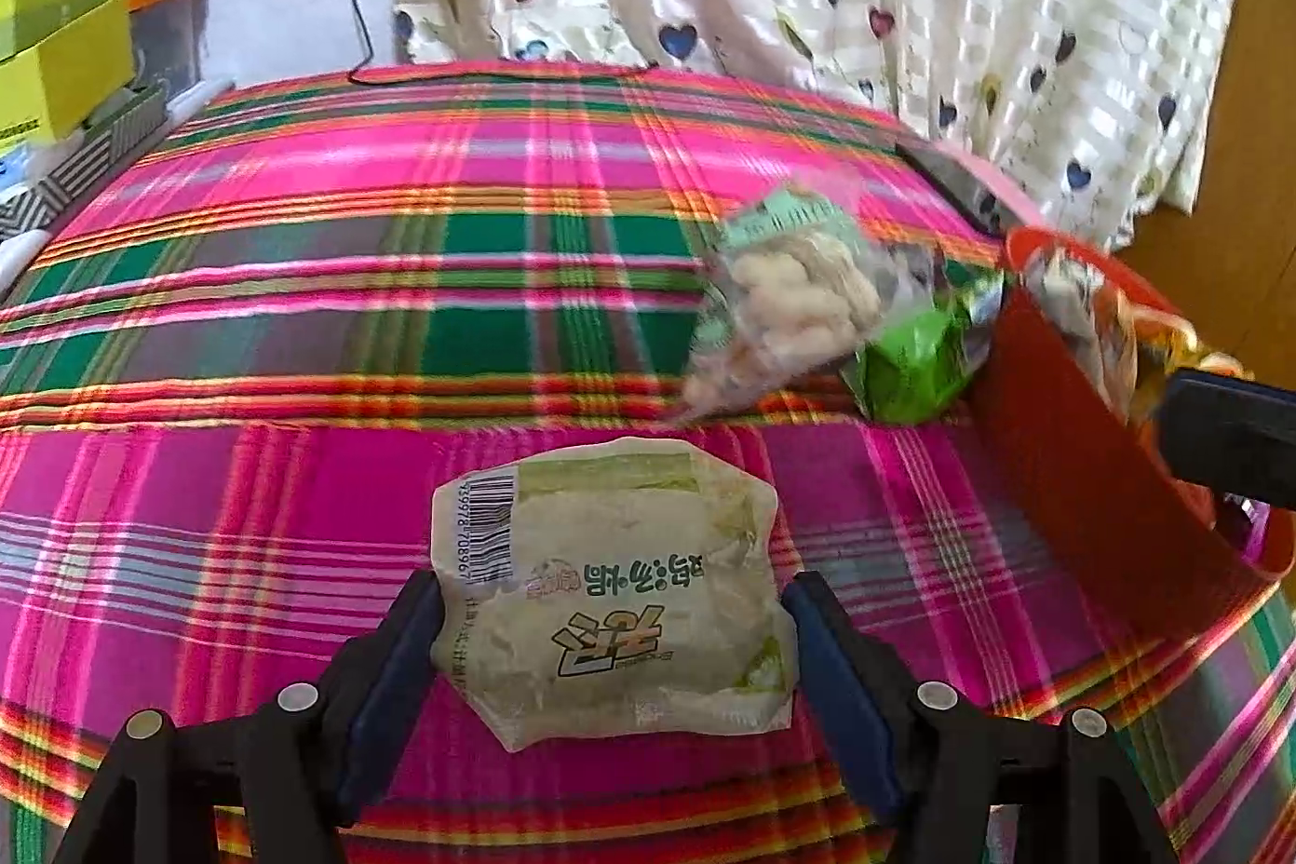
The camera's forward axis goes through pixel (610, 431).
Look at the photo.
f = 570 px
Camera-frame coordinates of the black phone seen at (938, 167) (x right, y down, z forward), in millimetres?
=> (290, -236, 407)
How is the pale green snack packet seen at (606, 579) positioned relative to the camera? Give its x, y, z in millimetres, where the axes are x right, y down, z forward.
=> (-1, 27, 104)
